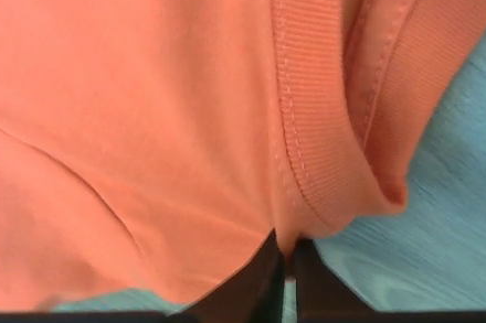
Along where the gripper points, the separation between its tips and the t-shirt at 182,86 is 2.3 centimetres.
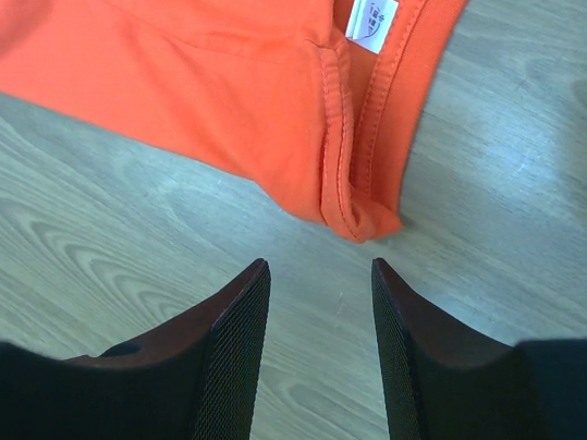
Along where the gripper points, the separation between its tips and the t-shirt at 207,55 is 12.5 centimetres.
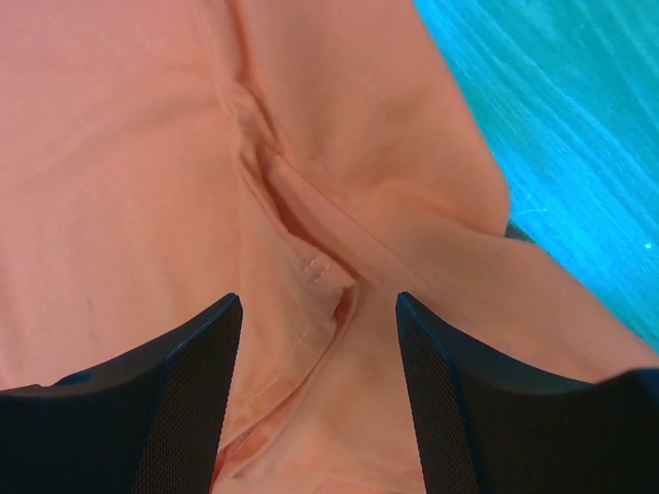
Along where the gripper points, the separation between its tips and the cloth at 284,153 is 5.7 centimetres.
